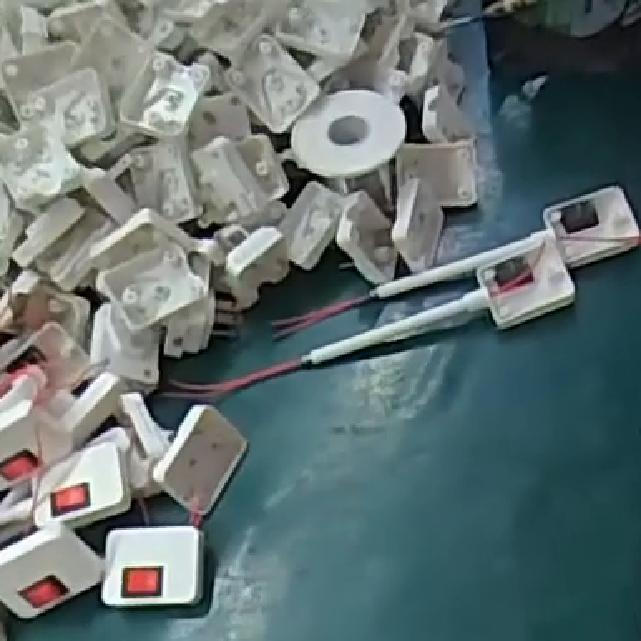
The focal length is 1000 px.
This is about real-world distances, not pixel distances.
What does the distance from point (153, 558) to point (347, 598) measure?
98 mm

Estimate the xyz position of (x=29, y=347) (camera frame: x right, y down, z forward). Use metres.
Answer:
(-0.162, 0.016, 0.572)

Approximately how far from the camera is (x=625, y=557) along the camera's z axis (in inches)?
18.25

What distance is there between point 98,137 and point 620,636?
38.0 cm

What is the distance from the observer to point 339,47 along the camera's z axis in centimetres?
60.0

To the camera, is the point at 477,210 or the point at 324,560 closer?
the point at 324,560

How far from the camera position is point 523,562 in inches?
18.72

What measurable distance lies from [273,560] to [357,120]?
0.825 ft

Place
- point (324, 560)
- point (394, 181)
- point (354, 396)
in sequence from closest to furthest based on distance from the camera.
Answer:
point (324, 560) < point (354, 396) < point (394, 181)

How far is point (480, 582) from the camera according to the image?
47.6 cm

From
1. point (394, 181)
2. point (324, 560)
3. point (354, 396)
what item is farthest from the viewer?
point (394, 181)

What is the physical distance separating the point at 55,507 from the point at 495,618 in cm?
22.5

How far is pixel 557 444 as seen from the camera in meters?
0.51

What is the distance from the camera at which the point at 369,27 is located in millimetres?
614

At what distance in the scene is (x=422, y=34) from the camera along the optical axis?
24.57 inches

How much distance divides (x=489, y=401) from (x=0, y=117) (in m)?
0.34

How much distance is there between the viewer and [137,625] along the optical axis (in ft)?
1.65

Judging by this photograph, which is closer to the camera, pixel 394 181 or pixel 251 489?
pixel 251 489

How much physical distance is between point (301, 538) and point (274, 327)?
129 mm

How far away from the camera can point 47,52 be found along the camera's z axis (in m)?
0.58

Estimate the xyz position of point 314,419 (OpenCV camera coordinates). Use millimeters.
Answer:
(-3, 55, 554)

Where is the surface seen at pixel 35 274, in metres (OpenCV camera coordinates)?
(-0.157, -0.025, 0.567)
